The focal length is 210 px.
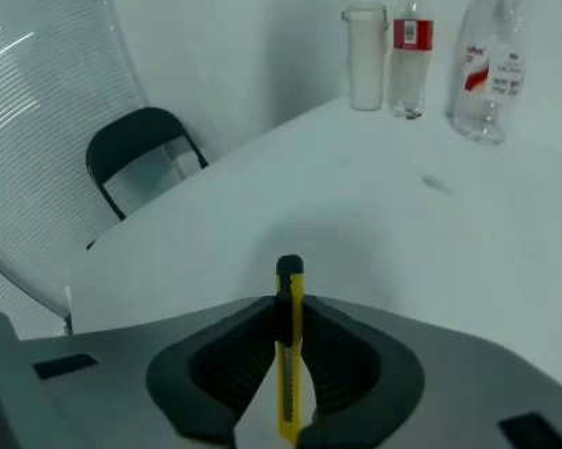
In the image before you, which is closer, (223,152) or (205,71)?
(205,71)

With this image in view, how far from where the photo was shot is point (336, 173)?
25.4 cm

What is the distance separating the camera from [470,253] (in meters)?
0.144

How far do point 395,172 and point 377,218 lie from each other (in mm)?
81

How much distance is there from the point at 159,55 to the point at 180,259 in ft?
3.369

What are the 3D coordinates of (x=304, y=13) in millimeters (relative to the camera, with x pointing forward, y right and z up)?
(326, 46, 471)

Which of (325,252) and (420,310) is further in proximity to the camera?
(325,252)

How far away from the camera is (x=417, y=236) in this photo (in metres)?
0.171

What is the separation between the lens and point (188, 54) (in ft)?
2.405

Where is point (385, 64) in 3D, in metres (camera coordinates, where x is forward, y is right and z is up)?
(0.284, 0.190, 0.287)

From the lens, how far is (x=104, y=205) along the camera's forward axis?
2.736 feet

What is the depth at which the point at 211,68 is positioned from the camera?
693 mm

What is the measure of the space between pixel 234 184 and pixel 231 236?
95mm

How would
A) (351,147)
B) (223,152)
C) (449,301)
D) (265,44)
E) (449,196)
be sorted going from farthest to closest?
1. (223,152)
2. (265,44)
3. (351,147)
4. (449,196)
5. (449,301)

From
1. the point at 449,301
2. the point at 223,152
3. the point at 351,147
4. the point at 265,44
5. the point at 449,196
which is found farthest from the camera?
the point at 223,152

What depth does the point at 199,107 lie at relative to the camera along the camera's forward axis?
2.975ft

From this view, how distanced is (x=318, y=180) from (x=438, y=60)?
0.322 metres

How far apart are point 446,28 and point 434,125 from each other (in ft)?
0.564

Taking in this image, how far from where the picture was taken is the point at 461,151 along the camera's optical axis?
22.2 cm

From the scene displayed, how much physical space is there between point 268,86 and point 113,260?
2.008ft

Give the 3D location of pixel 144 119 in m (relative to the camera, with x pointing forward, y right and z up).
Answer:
(0.767, -0.618, 0.445)

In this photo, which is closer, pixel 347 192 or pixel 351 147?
pixel 347 192

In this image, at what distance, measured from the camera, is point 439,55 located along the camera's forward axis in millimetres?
230
